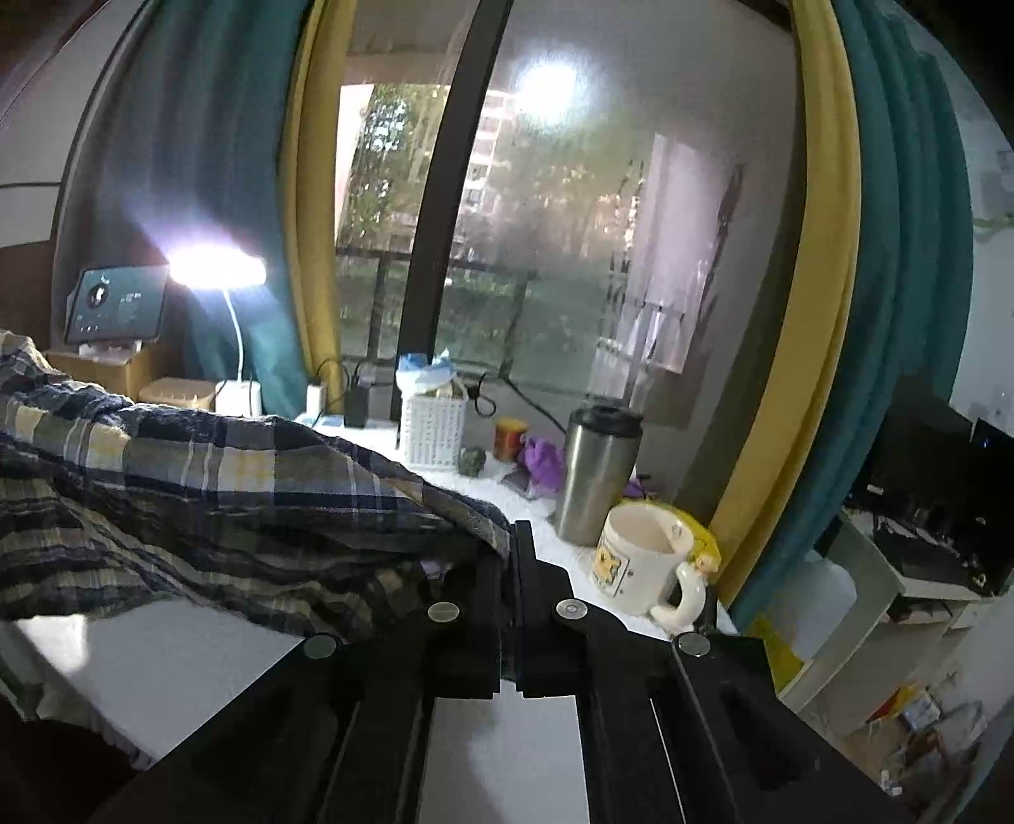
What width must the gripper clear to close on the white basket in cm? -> 9.3 cm
